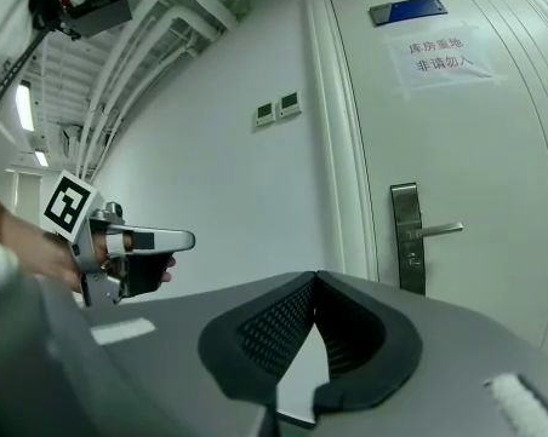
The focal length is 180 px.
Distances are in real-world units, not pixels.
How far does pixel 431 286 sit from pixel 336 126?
53.3cm

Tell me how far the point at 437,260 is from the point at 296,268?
0.418 meters

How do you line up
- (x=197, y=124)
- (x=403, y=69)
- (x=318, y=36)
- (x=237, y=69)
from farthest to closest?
(x=197, y=124) > (x=237, y=69) > (x=318, y=36) > (x=403, y=69)

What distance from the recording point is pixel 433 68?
10.89 inches

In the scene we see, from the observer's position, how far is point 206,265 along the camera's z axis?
891mm

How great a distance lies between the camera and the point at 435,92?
0.959ft

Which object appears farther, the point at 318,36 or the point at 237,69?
the point at 237,69

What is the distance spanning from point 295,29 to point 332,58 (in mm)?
293

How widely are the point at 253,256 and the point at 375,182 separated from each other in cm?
49.9

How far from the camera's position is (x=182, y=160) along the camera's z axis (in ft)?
3.211

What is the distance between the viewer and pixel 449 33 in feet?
0.679

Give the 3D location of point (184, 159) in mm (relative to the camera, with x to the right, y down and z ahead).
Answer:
(-502, -308, 964)

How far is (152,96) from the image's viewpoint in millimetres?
1369

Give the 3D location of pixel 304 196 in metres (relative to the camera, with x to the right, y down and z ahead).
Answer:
(0.095, -0.067, 0.565)

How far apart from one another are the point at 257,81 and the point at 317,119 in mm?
356

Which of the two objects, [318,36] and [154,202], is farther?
[154,202]

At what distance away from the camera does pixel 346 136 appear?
0.461 meters

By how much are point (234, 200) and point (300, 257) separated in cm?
34.6

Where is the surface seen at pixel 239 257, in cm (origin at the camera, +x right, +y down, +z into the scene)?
(-13.9, 15.5, 75.4)

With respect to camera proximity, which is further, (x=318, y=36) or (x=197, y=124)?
(x=197, y=124)

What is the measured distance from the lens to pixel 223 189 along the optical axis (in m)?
0.782

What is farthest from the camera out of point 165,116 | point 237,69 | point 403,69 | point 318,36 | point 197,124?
point 165,116

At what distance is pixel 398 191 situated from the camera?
1.311ft
